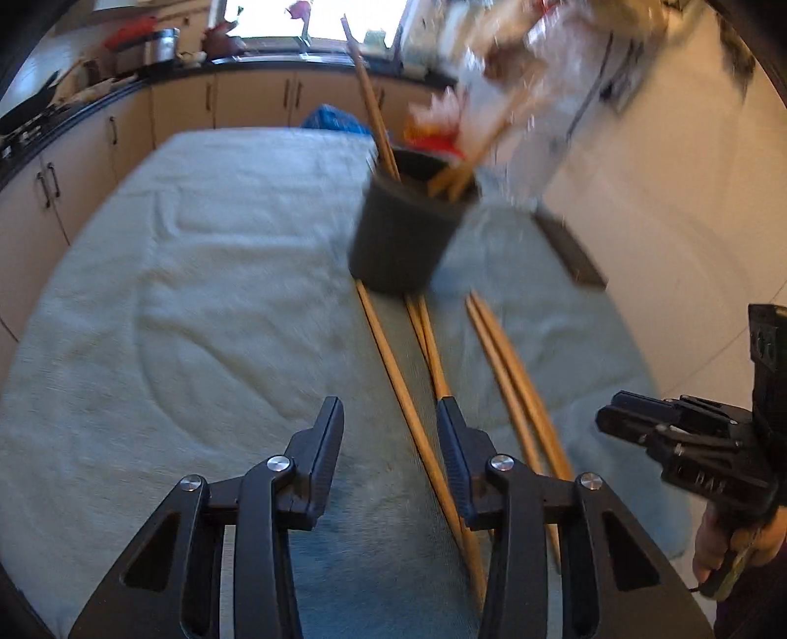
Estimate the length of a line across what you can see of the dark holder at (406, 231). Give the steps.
Physical span ~ 6.7 cm
Edge pixels: (365, 200), (446, 248)
Span in the image = sqrt((446 - 365)**2 + (248 - 200)**2) = 94 px
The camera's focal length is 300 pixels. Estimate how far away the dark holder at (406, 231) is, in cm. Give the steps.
Depth = focal length * physical span / span in the image = 300 * 6.7 / 94 = 21.4 cm
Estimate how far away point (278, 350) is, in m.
0.19
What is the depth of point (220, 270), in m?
0.21
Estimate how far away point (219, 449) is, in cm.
14.1
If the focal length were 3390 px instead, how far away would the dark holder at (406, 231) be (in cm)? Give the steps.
Depth = focal length * physical span / span in the image = 3390 * 6.7 / 94 = 241.6 cm
